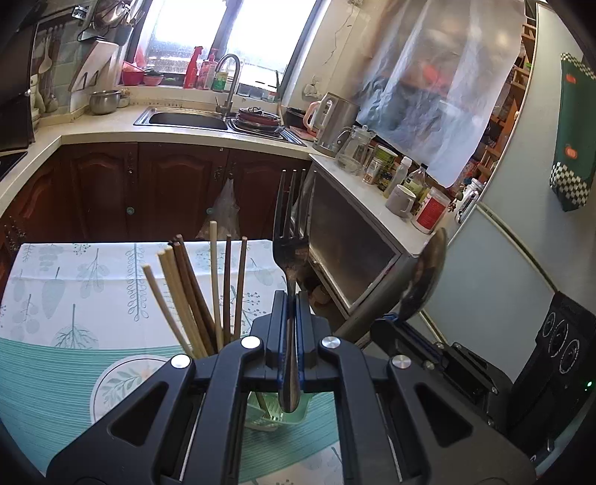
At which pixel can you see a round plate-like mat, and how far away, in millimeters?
[123,381], 217 millimeters

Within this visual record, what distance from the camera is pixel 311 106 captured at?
104.8cm

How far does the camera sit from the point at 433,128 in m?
0.761

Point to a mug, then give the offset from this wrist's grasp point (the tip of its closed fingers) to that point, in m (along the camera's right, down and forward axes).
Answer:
[400,200], offset (0.396, -0.159, 0.628)

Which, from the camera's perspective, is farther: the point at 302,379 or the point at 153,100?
the point at 153,100

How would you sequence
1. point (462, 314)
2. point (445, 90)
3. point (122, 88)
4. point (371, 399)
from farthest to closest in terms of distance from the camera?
point (122, 88), point (445, 90), point (462, 314), point (371, 399)

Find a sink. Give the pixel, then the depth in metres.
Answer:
(186,119), 0.942 metres

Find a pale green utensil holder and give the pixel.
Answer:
[268,414]

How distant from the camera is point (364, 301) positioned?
0.721 m

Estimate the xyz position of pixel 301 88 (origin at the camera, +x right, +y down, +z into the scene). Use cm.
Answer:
(5.8, -89.4, 120.6)

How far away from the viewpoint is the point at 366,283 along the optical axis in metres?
0.715

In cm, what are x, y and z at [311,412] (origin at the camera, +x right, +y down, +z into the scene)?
(3.2, 28.9, 28.8)

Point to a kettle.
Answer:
(335, 123)

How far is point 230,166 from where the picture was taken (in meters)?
0.848

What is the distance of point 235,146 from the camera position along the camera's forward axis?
80.3 cm

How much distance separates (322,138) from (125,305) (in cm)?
97.5

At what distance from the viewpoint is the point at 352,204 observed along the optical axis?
77.1 cm

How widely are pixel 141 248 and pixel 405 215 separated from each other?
2.806 feet

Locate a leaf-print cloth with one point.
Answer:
(93, 284)

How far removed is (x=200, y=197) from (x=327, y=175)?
519mm

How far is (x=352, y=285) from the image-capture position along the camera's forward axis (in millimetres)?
766

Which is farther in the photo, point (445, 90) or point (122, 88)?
point (122, 88)

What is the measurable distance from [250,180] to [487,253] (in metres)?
0.893
